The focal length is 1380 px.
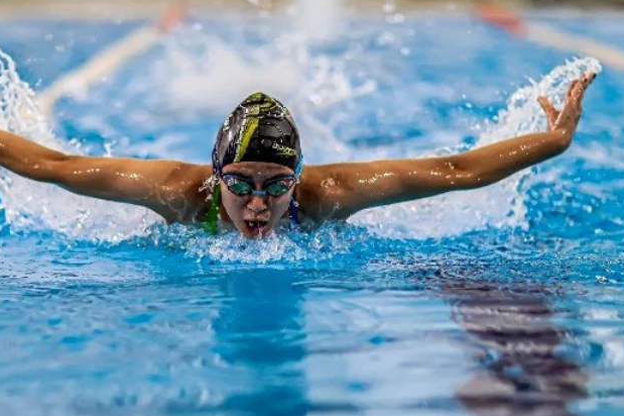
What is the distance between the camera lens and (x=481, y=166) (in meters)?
3.71

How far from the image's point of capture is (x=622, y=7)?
1374 centimetres

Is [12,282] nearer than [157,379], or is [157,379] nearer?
[157,379]

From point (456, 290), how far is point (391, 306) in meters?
0.25

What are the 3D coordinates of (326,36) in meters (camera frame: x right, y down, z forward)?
(0.11, -1.32, 10.65)

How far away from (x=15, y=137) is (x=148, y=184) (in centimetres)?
38

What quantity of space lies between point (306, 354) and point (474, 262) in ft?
3.52

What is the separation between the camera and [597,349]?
291cm

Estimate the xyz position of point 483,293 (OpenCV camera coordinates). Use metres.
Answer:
(0.42, 0.21, 3.43)

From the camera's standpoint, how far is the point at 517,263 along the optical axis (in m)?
3.82

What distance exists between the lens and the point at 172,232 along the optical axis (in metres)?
3.89

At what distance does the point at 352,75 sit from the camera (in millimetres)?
8834

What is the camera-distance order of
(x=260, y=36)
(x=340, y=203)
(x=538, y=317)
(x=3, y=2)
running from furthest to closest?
(x=3, y=2)
(x=260, y=36)
(x=340, y=203)
(x=538, y=317)

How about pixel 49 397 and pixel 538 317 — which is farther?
pixel 538 317

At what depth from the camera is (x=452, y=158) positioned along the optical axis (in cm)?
376

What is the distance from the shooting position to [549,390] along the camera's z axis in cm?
262

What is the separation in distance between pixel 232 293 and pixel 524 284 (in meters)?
0.75

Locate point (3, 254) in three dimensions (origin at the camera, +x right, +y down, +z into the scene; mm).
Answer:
(-871, 132, 3878)

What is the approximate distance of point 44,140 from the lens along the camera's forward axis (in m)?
4.83

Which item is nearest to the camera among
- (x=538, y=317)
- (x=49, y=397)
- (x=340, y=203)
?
(x=49, y=397)

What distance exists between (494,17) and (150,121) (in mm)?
6141

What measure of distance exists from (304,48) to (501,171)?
6.04 m

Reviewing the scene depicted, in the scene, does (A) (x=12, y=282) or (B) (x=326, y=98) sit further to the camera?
(B) (x=326, y=98)
